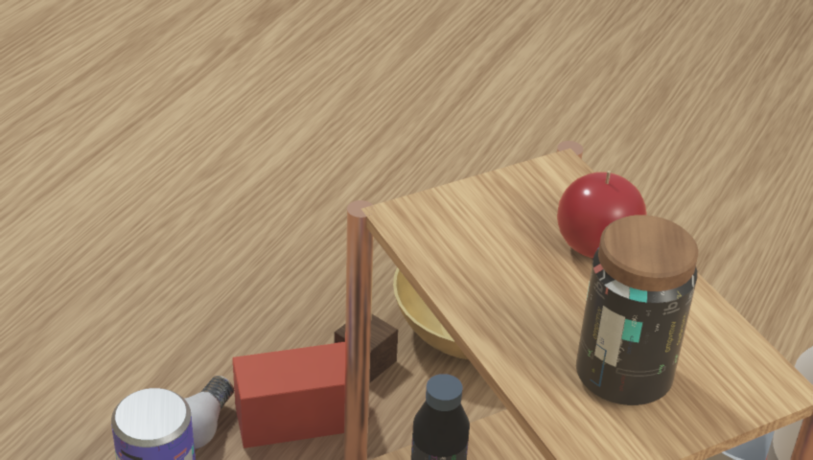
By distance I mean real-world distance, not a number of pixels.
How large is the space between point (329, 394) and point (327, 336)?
147mm

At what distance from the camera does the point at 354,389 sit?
3.802 ft

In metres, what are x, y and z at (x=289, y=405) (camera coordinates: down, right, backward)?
(0.161, -0.108, -1.239)

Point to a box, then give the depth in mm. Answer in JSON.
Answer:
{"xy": [290, 394], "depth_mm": 1230}

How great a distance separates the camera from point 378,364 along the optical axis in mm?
1329

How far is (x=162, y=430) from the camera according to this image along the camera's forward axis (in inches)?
43.79

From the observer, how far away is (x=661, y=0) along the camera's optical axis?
1.951 metres

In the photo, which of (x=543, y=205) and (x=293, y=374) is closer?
(x=543, y=205)

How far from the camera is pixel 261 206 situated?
1544mm

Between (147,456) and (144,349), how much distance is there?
10.25 inches

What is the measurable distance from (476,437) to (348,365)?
187 mm

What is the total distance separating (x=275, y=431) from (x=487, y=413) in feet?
0.678

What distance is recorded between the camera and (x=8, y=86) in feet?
5.624

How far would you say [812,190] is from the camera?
1.609 meters

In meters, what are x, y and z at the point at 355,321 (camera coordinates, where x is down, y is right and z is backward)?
(0.075, -0.042, -1.109)

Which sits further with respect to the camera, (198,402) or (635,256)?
(198,402)

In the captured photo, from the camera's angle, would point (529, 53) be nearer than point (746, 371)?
No

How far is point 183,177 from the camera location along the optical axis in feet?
5.186
